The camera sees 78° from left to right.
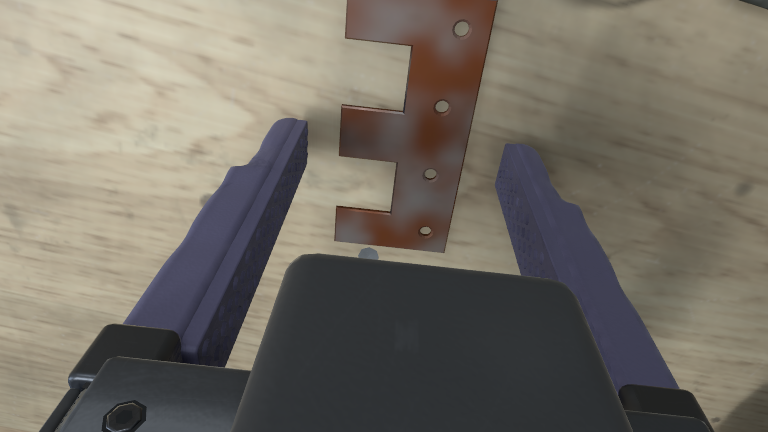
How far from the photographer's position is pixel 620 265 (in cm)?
20.4

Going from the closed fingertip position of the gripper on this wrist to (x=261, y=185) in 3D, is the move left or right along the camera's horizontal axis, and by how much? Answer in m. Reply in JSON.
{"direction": "left", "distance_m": 0.038}

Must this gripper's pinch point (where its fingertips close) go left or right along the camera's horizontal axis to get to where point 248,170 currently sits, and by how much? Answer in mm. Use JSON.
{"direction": "left", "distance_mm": 43}

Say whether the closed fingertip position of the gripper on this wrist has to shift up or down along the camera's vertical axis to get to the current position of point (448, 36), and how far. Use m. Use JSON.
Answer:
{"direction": "up", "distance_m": 0.036}

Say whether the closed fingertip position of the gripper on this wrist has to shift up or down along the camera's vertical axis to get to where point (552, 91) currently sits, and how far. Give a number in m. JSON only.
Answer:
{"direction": "up", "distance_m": 0.021}

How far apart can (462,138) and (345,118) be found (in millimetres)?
43

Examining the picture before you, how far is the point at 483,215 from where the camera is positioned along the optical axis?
0.194 m

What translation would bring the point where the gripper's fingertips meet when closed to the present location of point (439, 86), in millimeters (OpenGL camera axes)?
(12, 22, 3)

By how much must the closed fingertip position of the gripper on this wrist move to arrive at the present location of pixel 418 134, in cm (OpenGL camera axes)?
(0.6, 0.8, -0.7)

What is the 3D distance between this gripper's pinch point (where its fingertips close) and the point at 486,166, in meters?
0.035

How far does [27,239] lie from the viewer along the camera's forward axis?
212mm

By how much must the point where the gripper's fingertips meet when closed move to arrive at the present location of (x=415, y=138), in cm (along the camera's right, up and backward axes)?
(0.5, 0.6, -0.8)

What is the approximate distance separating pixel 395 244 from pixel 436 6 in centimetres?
9.4

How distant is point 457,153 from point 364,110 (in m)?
0.038

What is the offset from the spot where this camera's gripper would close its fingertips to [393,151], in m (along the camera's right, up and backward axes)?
(-0.003, 0.002, -0.011)

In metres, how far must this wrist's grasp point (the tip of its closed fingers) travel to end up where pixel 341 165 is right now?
0.029

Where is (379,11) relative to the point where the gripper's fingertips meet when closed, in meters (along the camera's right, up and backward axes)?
(-0.008, 0.043, 0.015)

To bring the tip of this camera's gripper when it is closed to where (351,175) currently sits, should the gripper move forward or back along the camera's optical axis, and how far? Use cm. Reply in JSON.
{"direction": "forward", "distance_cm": 2.0}

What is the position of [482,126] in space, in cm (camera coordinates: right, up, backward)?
(3.6, 3.2, -17.3)

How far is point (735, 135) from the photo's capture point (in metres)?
0.170
